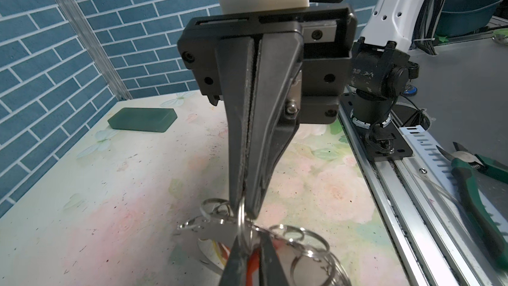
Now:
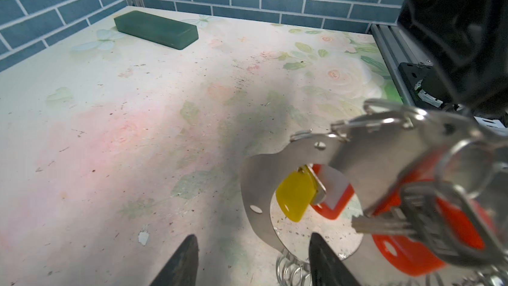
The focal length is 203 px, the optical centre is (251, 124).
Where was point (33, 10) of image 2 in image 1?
[44, 135]
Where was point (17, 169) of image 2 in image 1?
[49, 275]
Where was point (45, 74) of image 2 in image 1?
[59, 186]
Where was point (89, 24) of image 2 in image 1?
[89, 128]
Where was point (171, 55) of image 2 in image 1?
[157, 139]
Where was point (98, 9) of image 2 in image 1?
[94, 113]
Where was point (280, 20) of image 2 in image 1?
hidden
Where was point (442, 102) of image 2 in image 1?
[369, 124]
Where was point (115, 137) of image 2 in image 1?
[120, 227]
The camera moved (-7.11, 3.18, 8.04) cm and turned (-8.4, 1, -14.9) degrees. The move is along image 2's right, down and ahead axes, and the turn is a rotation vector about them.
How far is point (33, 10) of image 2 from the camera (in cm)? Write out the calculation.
Same point in image 1: (44, 135)
Lens distortion: small, but non-square pixels can throw off triangulation
Depth ≈ 41.6 cm
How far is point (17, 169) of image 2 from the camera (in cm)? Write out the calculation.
Same point in image 1: (49, 275)
Lens distortion: small, but non-square pixels can throw off triangulation
Depth ≈ 23.9 cm
